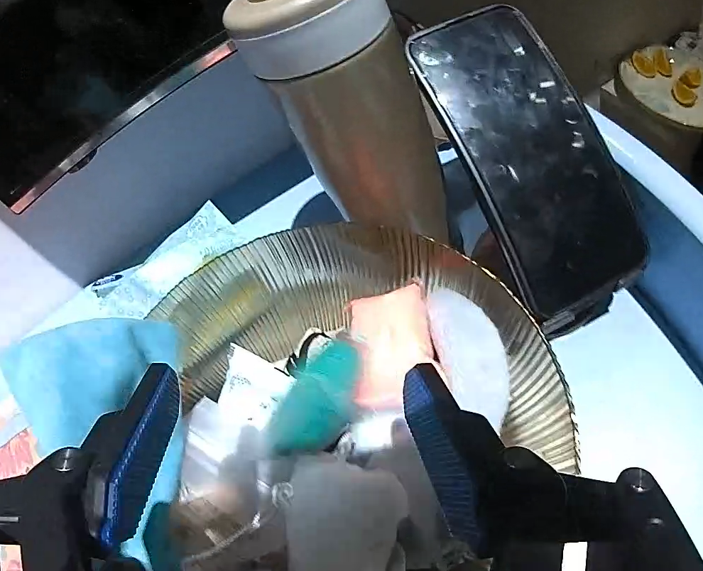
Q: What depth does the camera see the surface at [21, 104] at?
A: The surface at [21, 104] sits about 18.7 centimeters away.
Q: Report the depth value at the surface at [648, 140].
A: I'd estimate 48.9 centimeters.
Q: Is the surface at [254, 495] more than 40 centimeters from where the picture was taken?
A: No
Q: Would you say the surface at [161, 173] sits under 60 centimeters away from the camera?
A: Yes
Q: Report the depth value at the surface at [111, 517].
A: About 6.3 centimeters from the camera.
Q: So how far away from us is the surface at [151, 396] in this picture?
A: Depth: 9.7 centimeters.
